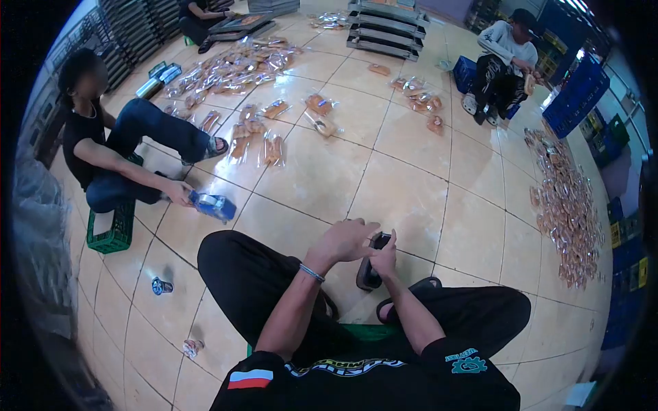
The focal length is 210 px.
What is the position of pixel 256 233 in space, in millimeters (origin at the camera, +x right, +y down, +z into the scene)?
(-305, 121, 768)

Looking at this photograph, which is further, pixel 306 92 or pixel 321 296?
pixel 306 92

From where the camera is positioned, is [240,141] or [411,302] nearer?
[411,302]

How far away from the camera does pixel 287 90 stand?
41.83 inches

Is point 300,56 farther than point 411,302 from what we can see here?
Yes

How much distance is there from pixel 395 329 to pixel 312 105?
1.048 m

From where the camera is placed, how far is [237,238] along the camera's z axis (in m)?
0.343

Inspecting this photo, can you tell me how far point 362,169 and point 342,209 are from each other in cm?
20.5

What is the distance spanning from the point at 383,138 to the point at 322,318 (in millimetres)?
823

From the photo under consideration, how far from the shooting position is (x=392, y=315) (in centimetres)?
58.7

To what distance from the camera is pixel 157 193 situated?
0.689 metres

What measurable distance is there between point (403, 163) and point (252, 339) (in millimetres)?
889

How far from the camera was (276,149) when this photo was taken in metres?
0.886

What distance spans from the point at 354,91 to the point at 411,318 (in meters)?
1.155

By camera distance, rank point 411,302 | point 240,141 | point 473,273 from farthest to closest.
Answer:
point 240,141 → point 473,273 → point 411,302

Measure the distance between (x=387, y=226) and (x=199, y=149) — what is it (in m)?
0.917

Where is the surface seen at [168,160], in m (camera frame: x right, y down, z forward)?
(-0.848, -0.214, 0.807)

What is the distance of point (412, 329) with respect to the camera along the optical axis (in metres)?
0.381

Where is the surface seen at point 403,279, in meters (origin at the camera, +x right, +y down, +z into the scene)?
(0.255, 0.287, 0.722)

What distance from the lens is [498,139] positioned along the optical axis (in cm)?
109.5

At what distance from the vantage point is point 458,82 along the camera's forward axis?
126.0cm

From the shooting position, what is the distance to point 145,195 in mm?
658

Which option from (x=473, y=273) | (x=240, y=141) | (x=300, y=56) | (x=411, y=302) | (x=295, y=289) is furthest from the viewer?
(x=300, y=56)
